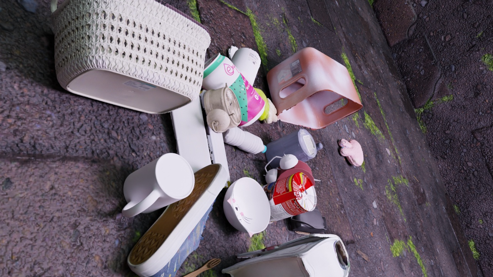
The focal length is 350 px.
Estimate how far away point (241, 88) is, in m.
0.769
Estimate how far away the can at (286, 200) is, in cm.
78.4
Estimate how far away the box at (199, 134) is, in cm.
70.7
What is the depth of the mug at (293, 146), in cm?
91.4
